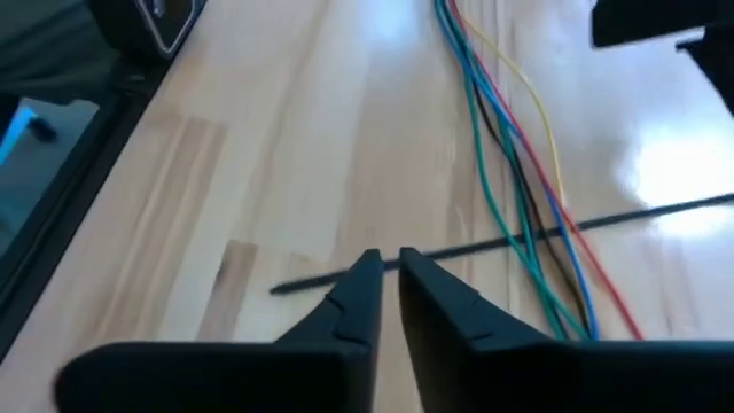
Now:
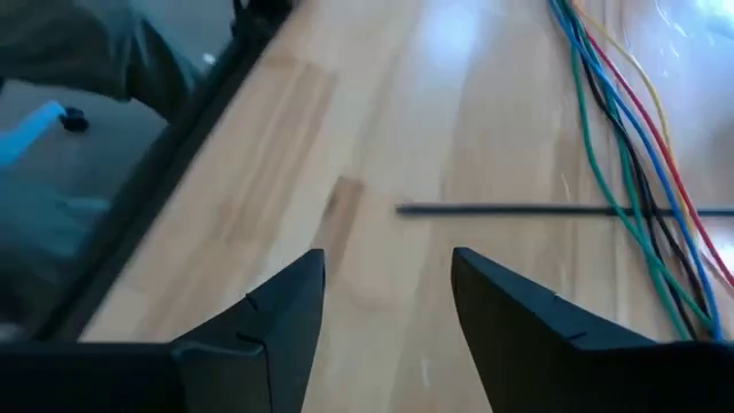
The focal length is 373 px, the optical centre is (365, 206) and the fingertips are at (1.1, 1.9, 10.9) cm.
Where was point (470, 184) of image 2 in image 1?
[366, 231]
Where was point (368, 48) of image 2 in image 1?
[257, 94]
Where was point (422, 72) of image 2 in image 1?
[314, 113]
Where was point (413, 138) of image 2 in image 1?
[307, 189]
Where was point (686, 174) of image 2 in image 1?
[569, 189]
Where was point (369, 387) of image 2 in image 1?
out of view
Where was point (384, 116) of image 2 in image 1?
[276, 168]
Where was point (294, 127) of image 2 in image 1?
[180, 192]
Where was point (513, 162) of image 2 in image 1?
[409, 202]
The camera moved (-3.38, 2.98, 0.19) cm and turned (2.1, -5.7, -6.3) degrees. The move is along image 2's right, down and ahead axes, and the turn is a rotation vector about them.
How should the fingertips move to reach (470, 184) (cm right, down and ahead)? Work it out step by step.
Match in image 1: (366, 231)
Lens distortion: small
Without the rotation = (366, 231) rotated by (-2.1, 5.7, 6.3) degrees = (400, 247)
Shift in x = 400 - 470 = -70 px
Pixels from centre = 400 - 365 = 35 px
Depth = (focal length * move right - pixels from centre * move ahead) / shift = (373 * (-3.38) - 35 * 0.19) / (-70) = (-1260.74 - 6.65) / (-70) = -1267.39 / (-70) = 18.1 cm
Right of the camera = (x - centre x) * depth / focal length = (470 - 365) * 18.1 / 373 = 5.1 cm
Down from the camera = (y - centre y) * depth / focal length = (184 - 206) * 18.1 / 373 = -1.1 cm
From the fingertips = (right, down, depth) - fingertips = (5.1, -1.1, 18.1) - (1.1, 1.9, 10.9) = (4.0, -3.0, 7.2) cm
Between the fingers? no
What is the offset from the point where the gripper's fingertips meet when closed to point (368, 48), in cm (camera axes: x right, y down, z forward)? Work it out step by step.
Match in image 1: (257, 94)
Lens distortion: small
Without the rotation = (257, 94) rotated by (-2.1, 5.7, 6.3) degrees = (309, 102)
Shift in x = 309 - 368 = -59 px
Pixels from centre = 309 - 365 = -56 px
Depth = (focal length * move right - pixels from centre * move ahead) / shift = (373 * (-3.38) - (-56) * 0.19) / (-59) = (-1260.74 - (-10.64)) / (-59) = -1250.1 / (-59) = 21.2 cm
Right of the camera = (x - centre x) * depth / focal length = (368 - 365) * 21.2 / 373 = 0.2 cm
Down from the camera = (y - centre y) * depth / focal length = (48 - 206) * 21.2 / 373 = -9.0 cm
From the fingertips = (right, down, depth) - fingertips = (0.2, -9.0, 21.2) - (1.1, 1.9, 10.9) = (-0.9, -10.9, 10.3) cm
Between the fingers? no
